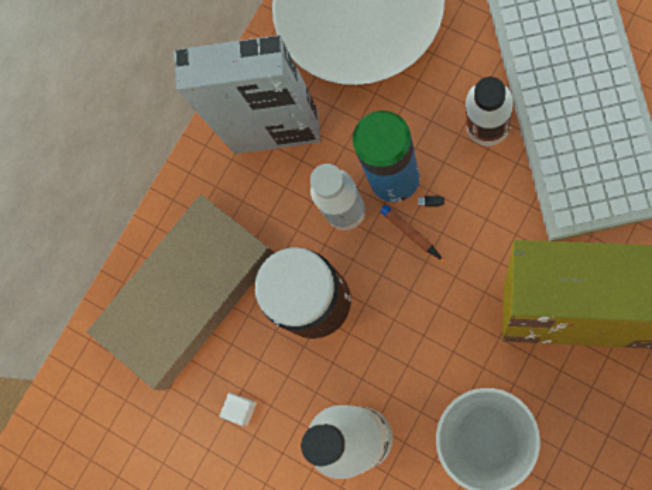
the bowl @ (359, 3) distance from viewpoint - 36.1 inches
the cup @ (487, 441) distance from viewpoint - 31.5 inches
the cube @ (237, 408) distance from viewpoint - 32.6 inches
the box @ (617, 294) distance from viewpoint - 23.6 inches
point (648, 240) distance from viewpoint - 32.1 inches
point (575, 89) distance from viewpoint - 33.2 inches
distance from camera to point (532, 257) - 24.3 inches
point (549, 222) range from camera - 32.4 inches
